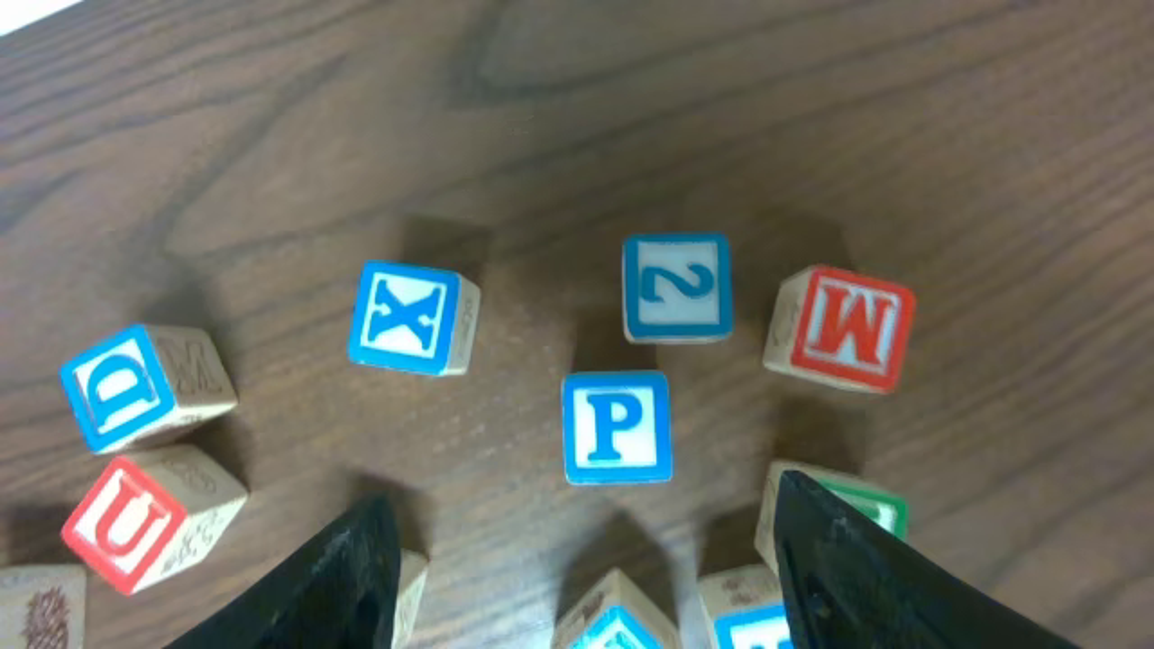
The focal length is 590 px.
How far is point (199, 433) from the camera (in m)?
0.204
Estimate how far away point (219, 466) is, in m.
0.202
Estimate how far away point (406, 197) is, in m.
0.208
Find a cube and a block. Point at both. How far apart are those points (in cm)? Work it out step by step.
Cube: at (146, 381), depth ≈ 17.6 cm
Block: at (154, 514), depth ≈ 17.2 cm
Offset across the image ≈ 4.0 cm
Depth offset = 17.6 − 17.2 = 0.4 cm
Total distance = √(offset across the image² + depth offset²) = √(4.0² + 0.4²) = 4.0 cm
